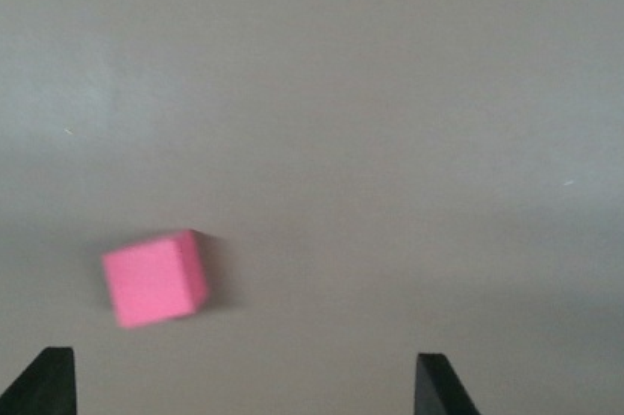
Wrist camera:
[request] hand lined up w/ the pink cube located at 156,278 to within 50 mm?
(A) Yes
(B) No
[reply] B
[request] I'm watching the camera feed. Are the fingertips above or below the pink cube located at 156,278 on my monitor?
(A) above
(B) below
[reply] B
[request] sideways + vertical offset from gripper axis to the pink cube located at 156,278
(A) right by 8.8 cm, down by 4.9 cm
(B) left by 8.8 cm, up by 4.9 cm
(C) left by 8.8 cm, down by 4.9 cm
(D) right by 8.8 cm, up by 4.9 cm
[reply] C
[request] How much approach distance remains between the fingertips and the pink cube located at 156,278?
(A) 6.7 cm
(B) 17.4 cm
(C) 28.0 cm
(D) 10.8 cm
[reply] C
